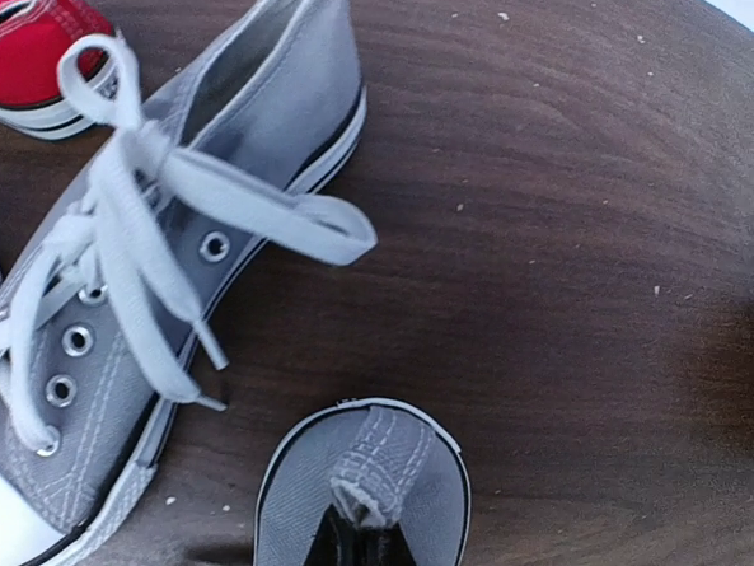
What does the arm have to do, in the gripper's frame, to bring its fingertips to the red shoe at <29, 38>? 5.1 inches left, 5.2 inches up, 3.2 inches forward.
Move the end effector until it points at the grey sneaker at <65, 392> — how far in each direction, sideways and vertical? 3.4 inches left, 0.7 inches up.
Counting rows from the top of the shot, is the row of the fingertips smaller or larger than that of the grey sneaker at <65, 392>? Larger.
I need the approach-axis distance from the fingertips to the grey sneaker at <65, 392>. 0.9 inches.
